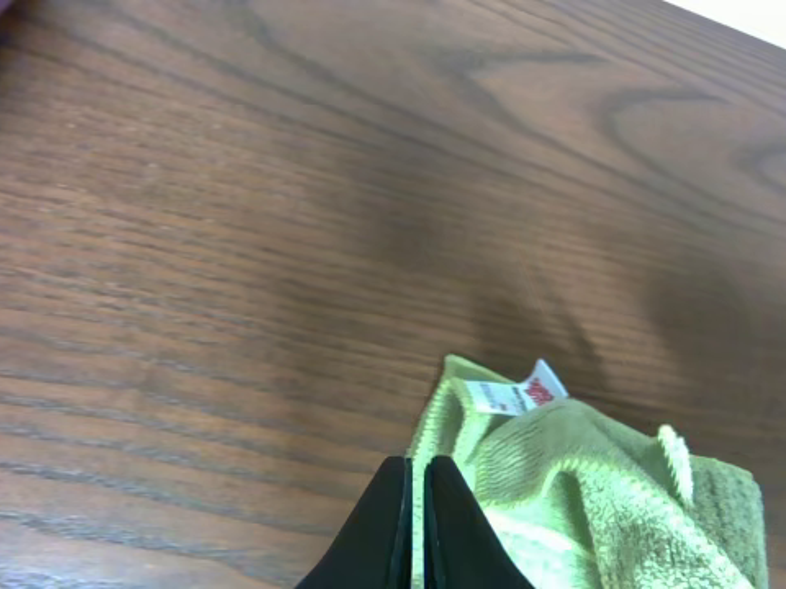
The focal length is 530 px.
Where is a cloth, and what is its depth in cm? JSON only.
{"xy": [616, 512], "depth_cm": 19.3}
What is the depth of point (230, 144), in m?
0.223
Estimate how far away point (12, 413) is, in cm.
17.6
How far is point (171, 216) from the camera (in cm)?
20.8
